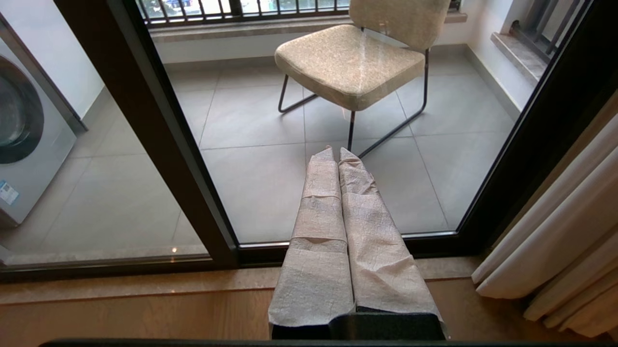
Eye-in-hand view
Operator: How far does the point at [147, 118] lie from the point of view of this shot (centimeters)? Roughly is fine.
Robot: 65
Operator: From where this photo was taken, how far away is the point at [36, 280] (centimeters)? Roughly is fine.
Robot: 120
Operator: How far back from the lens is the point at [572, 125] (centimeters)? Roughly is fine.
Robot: 64
